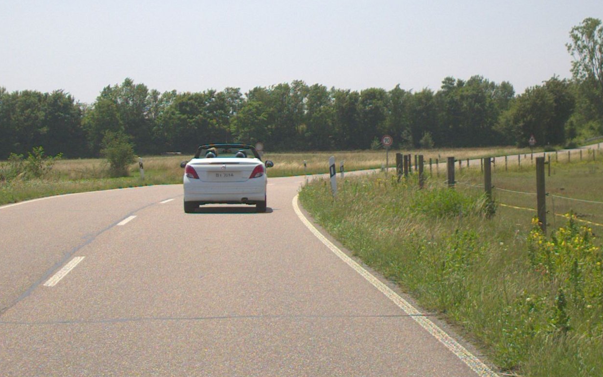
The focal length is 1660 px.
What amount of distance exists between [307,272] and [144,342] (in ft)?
20.6

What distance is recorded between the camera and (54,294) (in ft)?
50.6

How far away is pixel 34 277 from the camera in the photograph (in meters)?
17.4

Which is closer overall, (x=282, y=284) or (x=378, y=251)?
(x=282, y=284)

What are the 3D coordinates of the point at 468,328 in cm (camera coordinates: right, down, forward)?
(128, 107, 1289)

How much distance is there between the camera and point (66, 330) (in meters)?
12.6

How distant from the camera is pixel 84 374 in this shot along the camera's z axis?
10.4m

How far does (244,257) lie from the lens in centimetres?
2003

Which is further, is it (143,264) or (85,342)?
(143,264)

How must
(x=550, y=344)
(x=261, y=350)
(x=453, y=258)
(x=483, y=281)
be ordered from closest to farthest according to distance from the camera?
1. (x=550, y=344)
2. (x=261, y=350)
3. (x=483, y=281)
4. (x=453, y=258)

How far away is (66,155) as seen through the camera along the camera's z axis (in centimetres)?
7356

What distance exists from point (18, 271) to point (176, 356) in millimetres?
6989

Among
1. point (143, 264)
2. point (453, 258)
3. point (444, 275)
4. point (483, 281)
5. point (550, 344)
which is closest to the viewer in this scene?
point (550, 344)

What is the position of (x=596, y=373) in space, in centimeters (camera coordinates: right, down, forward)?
(164, 102, 935)

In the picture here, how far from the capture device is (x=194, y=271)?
18.1 meters

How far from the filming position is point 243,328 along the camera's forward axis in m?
12.9

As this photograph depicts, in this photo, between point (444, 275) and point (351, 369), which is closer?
point (351, 369)

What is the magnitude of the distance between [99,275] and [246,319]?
4194 millimetres

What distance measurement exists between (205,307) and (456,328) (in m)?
2.54

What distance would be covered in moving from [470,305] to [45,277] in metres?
5.50

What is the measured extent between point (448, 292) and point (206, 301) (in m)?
2.18

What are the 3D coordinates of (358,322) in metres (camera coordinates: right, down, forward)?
(0.46, 1.07, 13.40)

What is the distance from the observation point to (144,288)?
16.0 metres
